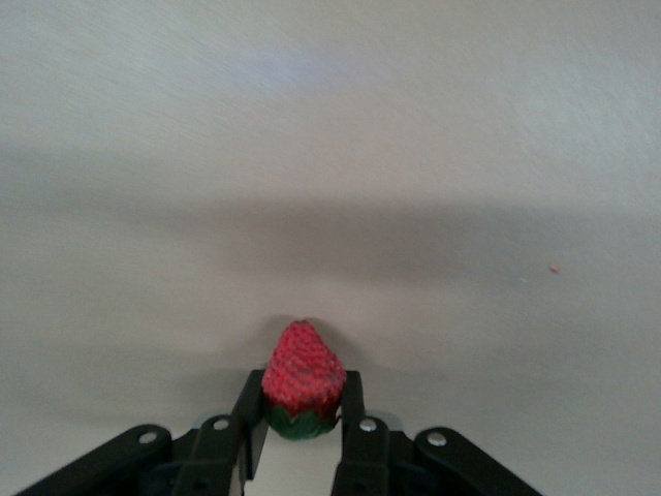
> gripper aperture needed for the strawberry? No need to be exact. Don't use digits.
three centimetres
